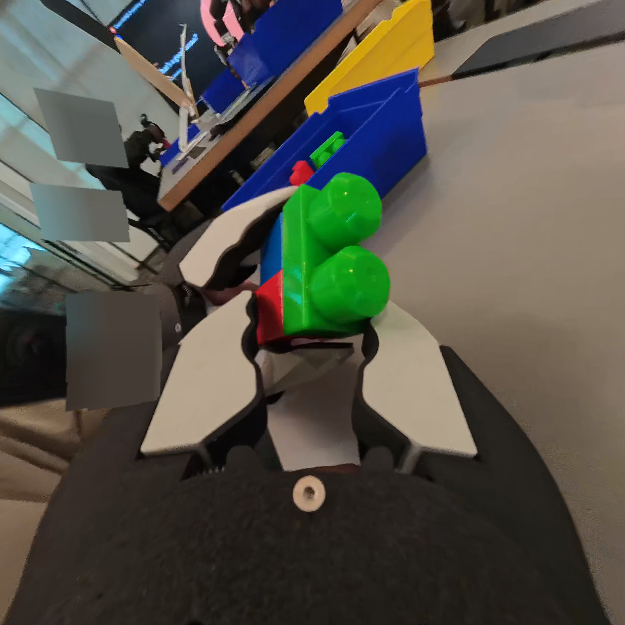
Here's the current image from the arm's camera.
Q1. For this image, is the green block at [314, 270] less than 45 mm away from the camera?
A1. nope

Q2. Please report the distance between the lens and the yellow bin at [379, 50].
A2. 511 mm

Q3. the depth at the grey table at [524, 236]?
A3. 234 mm

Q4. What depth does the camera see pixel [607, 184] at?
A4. 219 mm

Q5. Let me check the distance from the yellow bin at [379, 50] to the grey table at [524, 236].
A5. 525 mm

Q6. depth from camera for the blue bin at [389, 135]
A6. 339 mm

